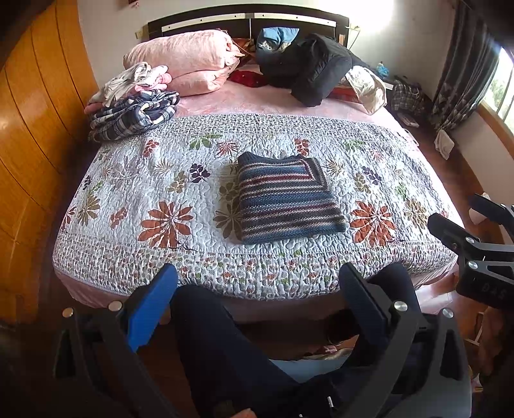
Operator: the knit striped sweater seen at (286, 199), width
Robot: Looks like 24.1 cm.
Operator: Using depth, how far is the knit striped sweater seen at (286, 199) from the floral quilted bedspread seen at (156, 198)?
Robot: Roughly 39.7 cm in a straight line.
